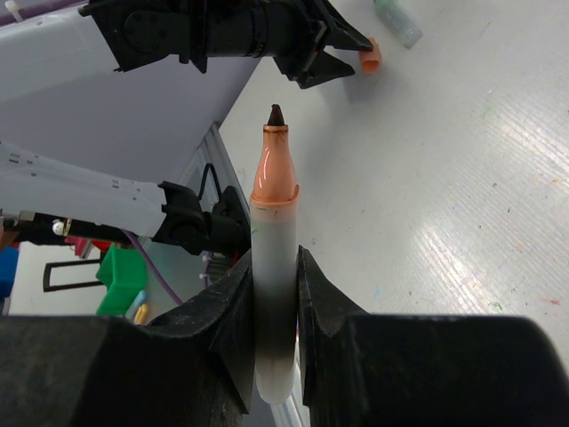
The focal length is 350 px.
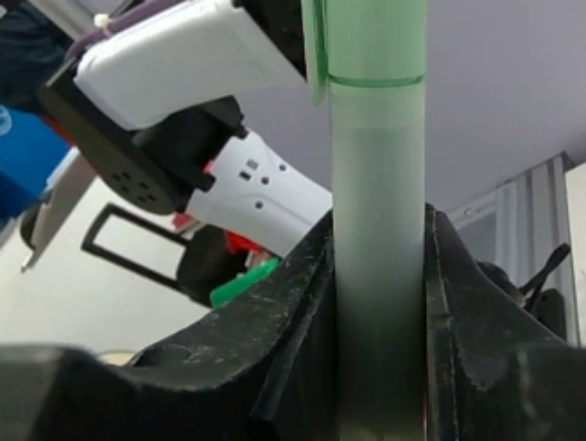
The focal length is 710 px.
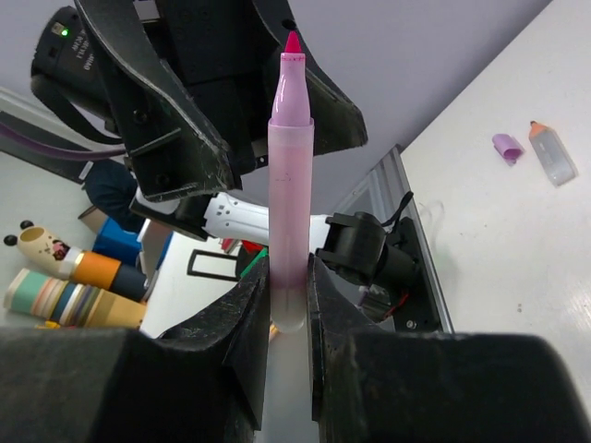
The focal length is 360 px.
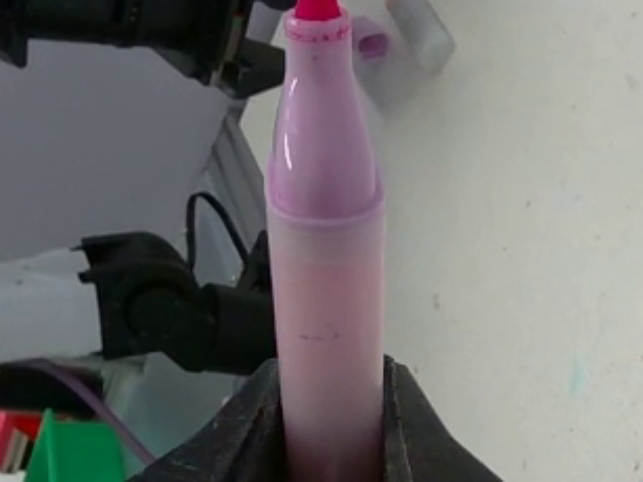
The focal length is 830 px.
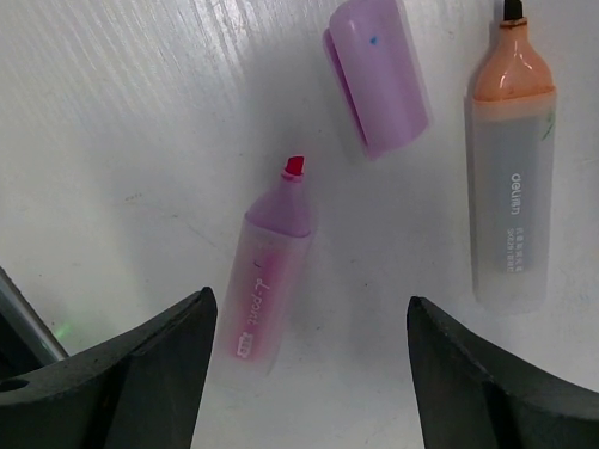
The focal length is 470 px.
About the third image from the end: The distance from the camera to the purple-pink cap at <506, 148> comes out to 18 inches.
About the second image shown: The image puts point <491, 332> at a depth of 3 inches.
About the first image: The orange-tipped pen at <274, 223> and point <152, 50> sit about 11 inches from each other.
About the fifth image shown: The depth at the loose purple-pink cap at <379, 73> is 5 inches.
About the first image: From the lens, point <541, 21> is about 12 inches away.
